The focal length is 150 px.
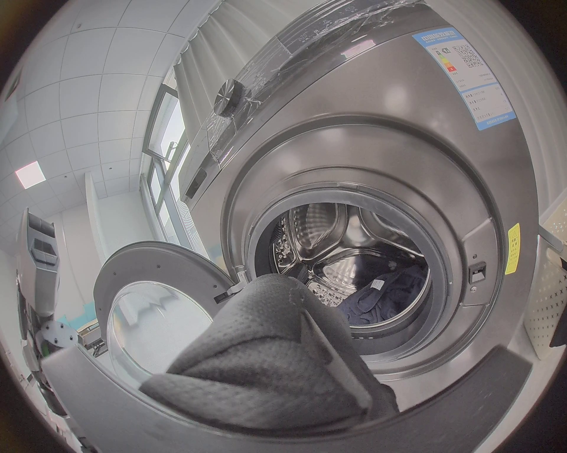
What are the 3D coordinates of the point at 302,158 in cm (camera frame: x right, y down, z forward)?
(2.2, -7.9, 17.0)

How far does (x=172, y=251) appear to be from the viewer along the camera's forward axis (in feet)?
0.897

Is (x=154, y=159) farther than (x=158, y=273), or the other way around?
(x=154, y=159)

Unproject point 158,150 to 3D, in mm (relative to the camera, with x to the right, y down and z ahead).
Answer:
(-2284, -1376, 2127)

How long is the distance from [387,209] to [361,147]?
0.210ft

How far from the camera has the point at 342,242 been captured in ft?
1.530

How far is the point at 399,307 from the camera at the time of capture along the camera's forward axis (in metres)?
0.297

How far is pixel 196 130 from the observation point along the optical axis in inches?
40.66

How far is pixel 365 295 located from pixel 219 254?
40.7 centimetres

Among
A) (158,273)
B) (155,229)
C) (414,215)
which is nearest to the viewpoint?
(414,215)

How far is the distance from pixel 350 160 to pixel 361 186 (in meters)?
0.028

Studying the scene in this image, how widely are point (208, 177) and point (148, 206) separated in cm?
387.7

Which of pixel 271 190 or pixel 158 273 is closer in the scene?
pixel 271 190

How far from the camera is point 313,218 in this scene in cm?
51.8

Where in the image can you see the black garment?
(278, 366)

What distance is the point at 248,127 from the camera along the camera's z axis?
0.596ft

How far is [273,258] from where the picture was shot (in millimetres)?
352

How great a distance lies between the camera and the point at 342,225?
0.442 metres
